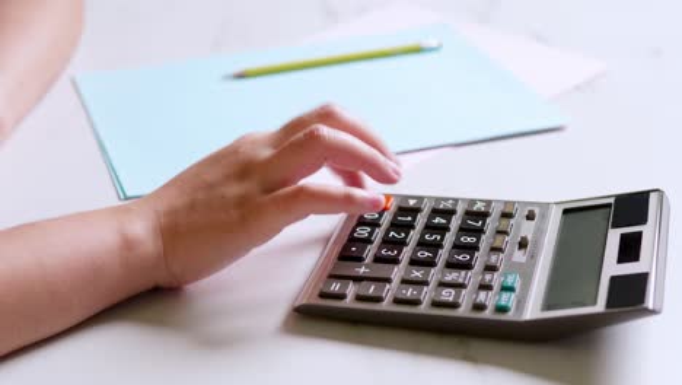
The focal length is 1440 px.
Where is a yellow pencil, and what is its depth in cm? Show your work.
Location: (338, 59)
Opposite edges: (226, 76), (440, 44)
Span in the image = sqrt((440 - 226)^2 + (76 - 44)^2) = 216 px
True span: about 14.9 cm
Depth = focal length * true span / span in the image = 1440 * 14.9 / 216 = 99.3 cm
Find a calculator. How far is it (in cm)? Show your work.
Location: (496, 266)
Opposite edges: (309, 277), (665, 257)
Span in the image = sqrt((665 - 309)^2 + (277 - 257)^2) = 357 px
True span: about 17.3 cm
Depth = focal length * true span / span in the image = 1440 * 17.3 / 357 = 69.8 cm
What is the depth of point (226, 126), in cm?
89.0
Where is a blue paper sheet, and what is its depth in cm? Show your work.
Location: (369, 91)
Opposite edges: (93, 117), (553, 108)
Span in the image = sqrt((553 - 93)^2 + (117 - 108)^2) = 460 px
True span: about 29.2 cm
Depth = focal length * true span / span in the image = 1440 * 29.2 / 460 = 91.4 cm
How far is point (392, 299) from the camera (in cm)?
68.7
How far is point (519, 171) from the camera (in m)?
0.825
